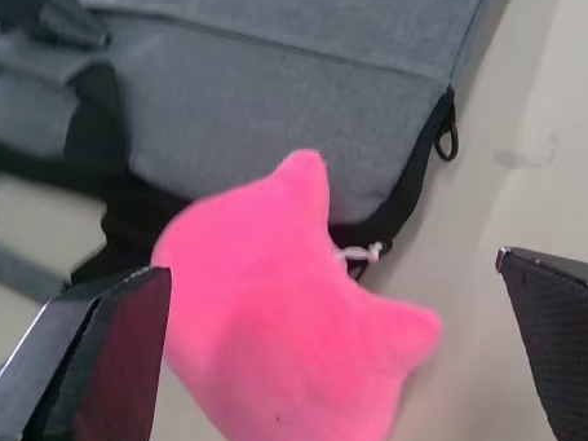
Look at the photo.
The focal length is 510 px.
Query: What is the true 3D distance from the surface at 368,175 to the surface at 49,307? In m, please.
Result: 0.147
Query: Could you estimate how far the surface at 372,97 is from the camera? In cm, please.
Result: 21.8
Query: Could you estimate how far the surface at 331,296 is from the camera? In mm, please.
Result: 150
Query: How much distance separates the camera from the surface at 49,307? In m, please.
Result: 0.071
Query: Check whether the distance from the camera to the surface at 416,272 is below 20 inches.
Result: yep
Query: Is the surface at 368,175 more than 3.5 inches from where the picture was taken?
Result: yep
